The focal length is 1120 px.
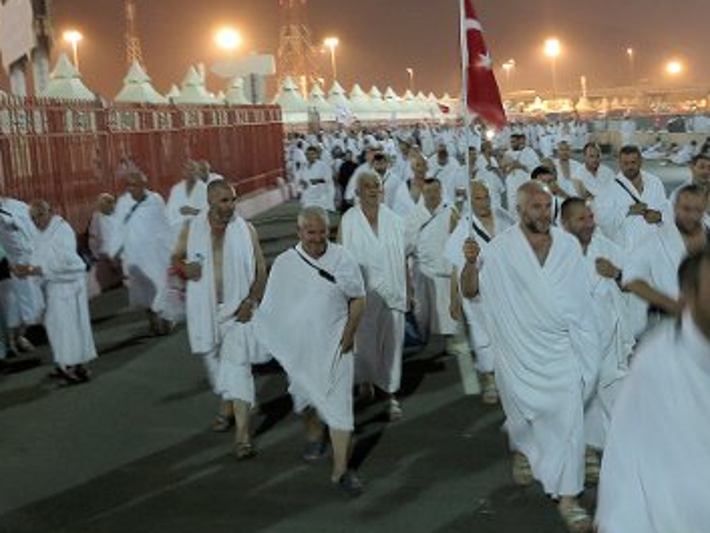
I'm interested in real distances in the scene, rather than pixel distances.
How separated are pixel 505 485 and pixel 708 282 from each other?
315cm

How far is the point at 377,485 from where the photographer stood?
20.6ft

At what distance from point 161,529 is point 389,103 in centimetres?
7273

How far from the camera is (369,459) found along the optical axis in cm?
678

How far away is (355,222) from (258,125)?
2381 cm

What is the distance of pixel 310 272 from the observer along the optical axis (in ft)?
21.7

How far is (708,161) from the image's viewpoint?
8.47 metres

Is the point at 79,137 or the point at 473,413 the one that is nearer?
the point at 473,413

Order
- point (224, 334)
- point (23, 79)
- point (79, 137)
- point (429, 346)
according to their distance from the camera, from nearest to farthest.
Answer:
point (224, 334) → point (429, 346) → point (79, 137) → point (23, 79)

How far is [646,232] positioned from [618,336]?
0.62m

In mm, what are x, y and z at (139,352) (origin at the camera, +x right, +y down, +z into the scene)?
(-2000, 805, 10653)

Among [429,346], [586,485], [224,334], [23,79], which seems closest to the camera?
[586,485]

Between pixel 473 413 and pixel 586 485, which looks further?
pixel 473 413

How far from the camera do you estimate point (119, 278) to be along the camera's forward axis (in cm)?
1511

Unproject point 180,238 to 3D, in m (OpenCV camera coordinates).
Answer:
(-1.21, -0.20, 7.91)

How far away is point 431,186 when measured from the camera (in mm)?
10008

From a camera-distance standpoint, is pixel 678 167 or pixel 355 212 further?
pixel 678 167

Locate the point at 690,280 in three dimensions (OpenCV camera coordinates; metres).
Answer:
(0.98, 0.04, 3.22)

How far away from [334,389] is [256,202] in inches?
828

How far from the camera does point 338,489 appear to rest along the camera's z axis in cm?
623

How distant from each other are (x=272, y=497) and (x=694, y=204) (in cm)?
283

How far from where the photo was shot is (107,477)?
683 cm

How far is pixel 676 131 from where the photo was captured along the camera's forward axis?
1963 inches
